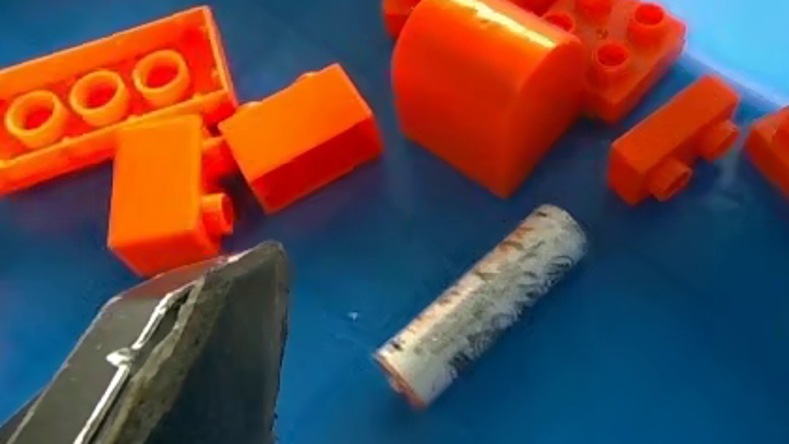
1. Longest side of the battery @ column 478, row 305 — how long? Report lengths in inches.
1.9
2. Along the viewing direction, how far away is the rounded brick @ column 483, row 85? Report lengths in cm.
14.8
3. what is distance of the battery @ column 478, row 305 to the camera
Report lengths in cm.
14.4
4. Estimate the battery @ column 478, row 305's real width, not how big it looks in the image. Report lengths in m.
0.013
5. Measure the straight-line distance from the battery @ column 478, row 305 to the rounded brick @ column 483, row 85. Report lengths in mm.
43
